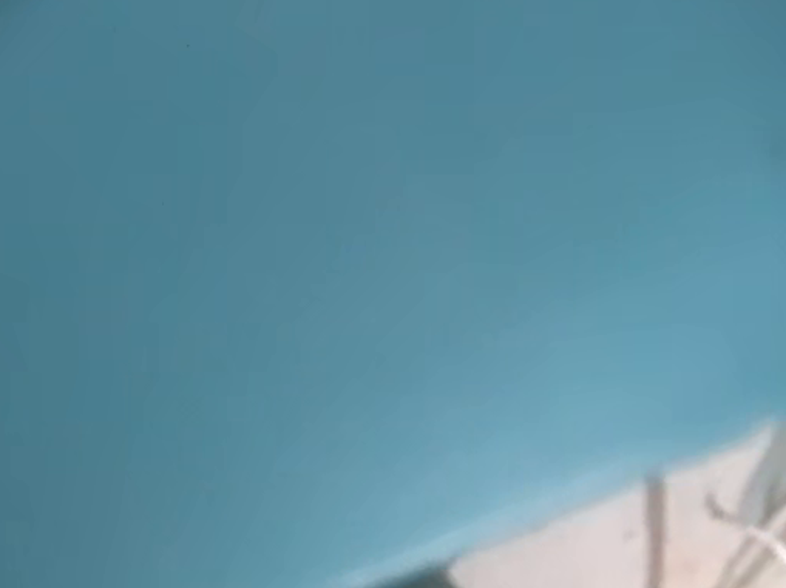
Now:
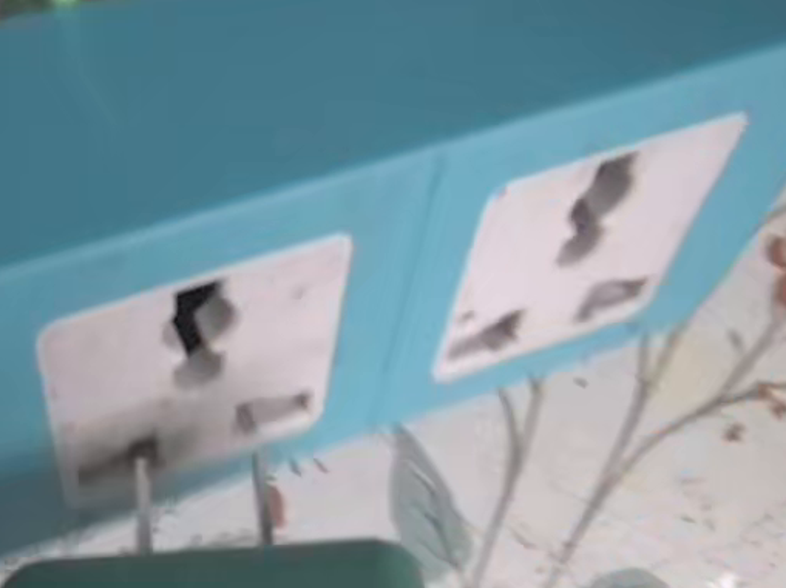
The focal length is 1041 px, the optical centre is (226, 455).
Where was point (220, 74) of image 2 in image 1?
moved
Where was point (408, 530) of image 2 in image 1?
out of view
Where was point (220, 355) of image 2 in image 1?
out of view
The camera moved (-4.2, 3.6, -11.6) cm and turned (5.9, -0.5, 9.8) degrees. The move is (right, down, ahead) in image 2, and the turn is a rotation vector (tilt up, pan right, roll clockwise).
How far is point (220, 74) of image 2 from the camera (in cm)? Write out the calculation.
Same point in image 1: it moved, so can't triangulate
Estimated depth ≈ 9.7 cm
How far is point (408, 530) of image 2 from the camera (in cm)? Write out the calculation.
Same point in image 1: out of view, so can't triangulate
Estimated depth ≈ 20.7 cm
